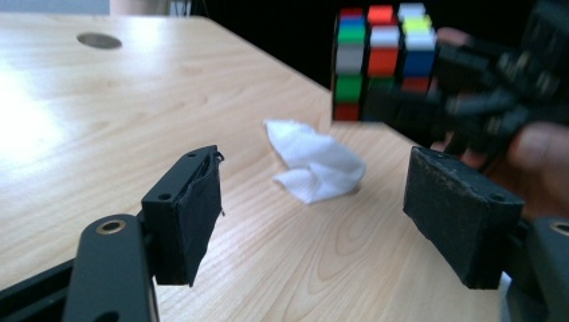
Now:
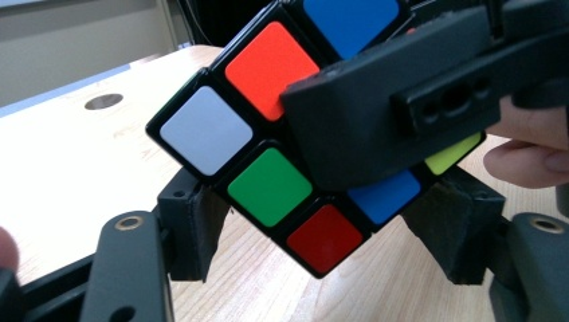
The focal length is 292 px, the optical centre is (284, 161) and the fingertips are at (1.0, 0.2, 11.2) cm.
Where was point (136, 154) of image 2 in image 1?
[130, 115]
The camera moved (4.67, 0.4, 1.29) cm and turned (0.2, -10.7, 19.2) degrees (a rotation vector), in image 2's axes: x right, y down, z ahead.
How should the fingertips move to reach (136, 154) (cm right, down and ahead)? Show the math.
Same point in image 1: (130, 115)
Lens distortion: small
Without the rotation = (130, 115) rotated by (-0.2, 10.7, -19.2) degrees = (188, 160)
Disparity in x = 188 − 136 = 52 px
Pixels from centre = 188 − 284 = -96 px
Depth = (focal length × move right − pixels from centre × move ahead) ÷ disparity = (292 × 4.67 − (-96) × 1.29) ÷ 52 = (1363.64 − (-123.84)) ÷ 52 = 1487.48 ÷ 52 = 28.6 cm
Right of the camera = (x − centre x) × depth ÷ focal length = (136 − 284) × 28.6 ÷ 292 = -14.5 cm
Down from the camera = (y − centre y) × depth ÷ focal length = (154 − 161) × 28.6 ÷ 292 = -0.7 cm
Offset = (right, down, depth) − fingertips = (-14.5, -0.7, 28.6) − (1.0, 0.2, 11.2) = (-15.5, -0.9, 17.4) cm
Between the fingers? no
